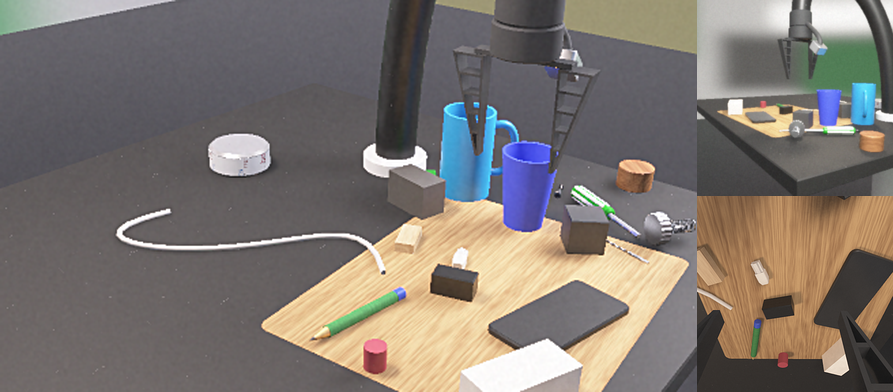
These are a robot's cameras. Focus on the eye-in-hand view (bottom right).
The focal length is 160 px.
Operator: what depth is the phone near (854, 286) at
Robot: 9.3 in.
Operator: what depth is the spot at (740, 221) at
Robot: 7.4 in.
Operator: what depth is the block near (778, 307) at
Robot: 9.4 in.
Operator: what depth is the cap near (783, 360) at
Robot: 13.4 in.
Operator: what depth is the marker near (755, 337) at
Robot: 11.9 in.
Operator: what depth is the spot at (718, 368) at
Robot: 15.6 in.
